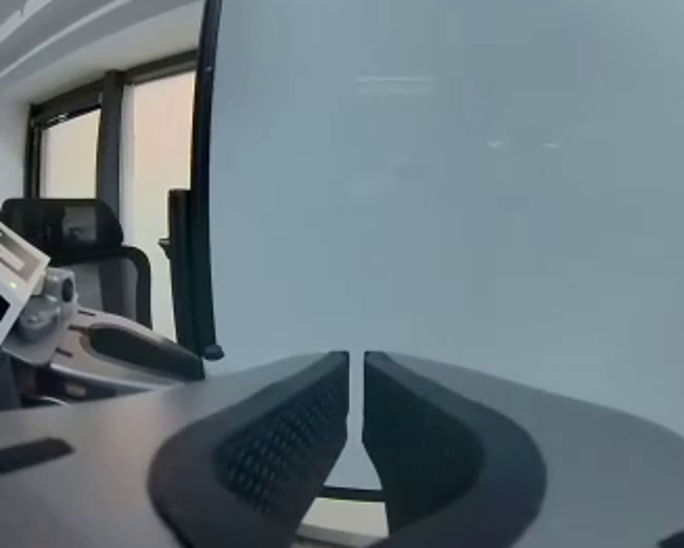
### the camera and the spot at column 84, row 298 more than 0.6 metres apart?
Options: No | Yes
Yes

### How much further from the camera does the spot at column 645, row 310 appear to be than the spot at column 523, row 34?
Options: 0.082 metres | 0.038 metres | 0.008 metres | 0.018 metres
0.038 metres

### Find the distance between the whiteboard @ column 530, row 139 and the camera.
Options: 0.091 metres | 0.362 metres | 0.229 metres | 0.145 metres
0.229 metres

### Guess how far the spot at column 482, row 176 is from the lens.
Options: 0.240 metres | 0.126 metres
0.240 metres

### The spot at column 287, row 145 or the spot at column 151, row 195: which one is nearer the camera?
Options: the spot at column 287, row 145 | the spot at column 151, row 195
the spot at column 287, row 145

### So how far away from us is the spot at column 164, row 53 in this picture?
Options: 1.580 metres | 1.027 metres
1.027 metres

